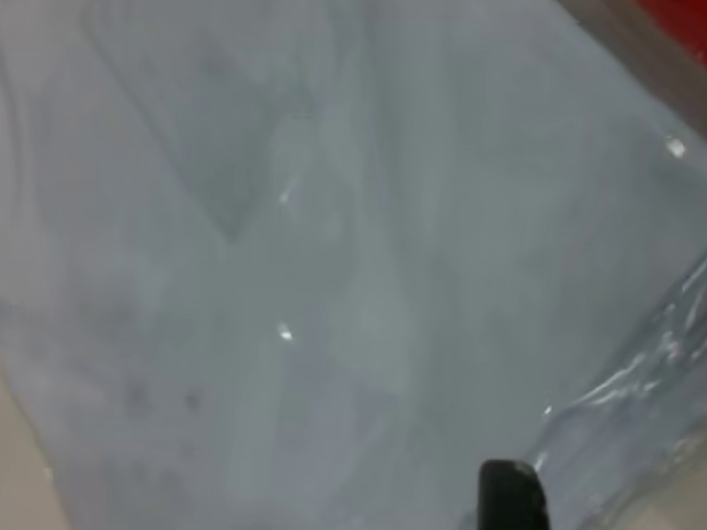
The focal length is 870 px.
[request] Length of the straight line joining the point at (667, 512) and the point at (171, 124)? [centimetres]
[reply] roughly 16.2 centimeters
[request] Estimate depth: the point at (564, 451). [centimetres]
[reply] roughly 17.2 centimeters
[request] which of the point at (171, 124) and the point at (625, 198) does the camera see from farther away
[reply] the point at (171, 124)
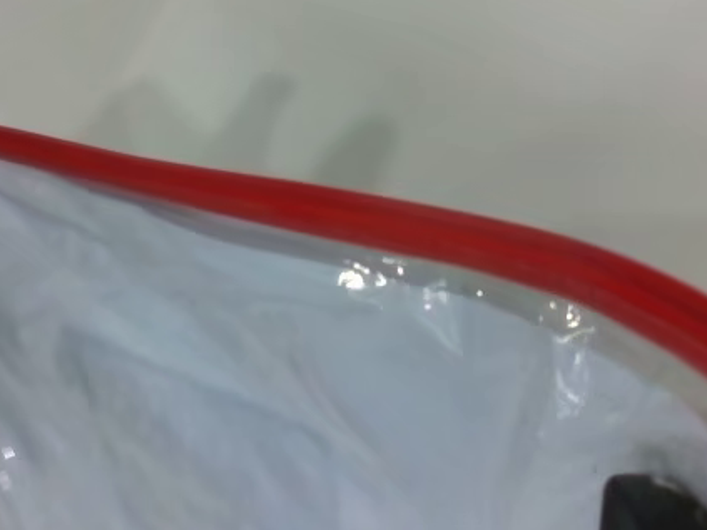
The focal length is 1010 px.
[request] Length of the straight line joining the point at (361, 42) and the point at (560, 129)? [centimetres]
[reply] roughly 10.1 centimeters
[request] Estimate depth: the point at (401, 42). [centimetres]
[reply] roughly 38.4 centimeters
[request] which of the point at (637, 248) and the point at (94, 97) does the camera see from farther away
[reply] the point at (94, 97)
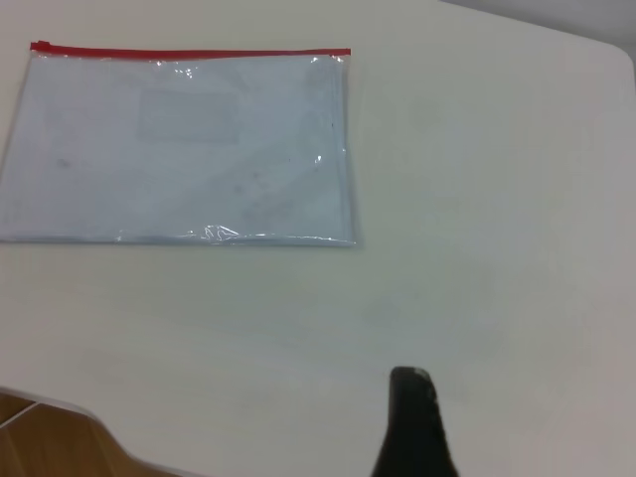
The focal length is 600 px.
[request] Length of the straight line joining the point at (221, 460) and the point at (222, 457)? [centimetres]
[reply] roughly 0.2 centimeters
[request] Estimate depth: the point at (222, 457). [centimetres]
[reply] roughly 43.9 centimeters
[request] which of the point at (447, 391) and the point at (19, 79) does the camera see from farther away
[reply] the point at (19, 79)
